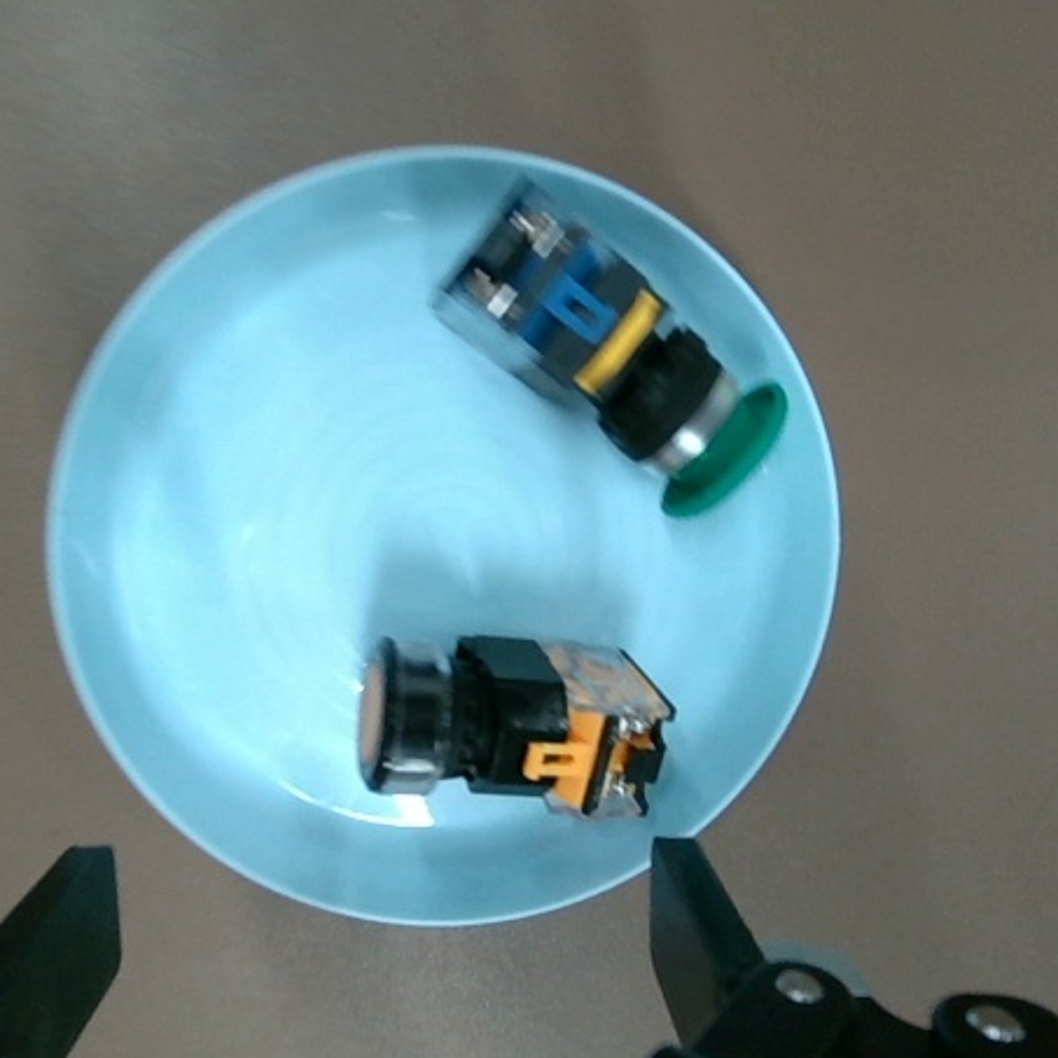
(1) Is the orange switch near (498, 715)'s width bigger than 2 in?
Solution: No.
(2) how long the orange switch near (498, 715) is, in inches? No need to be exact. Digits only.
Solution: 3
(3) distance camera the orange switch near (498, 715)
(in inches) No need to be exact. Digits only.
Solution: 8
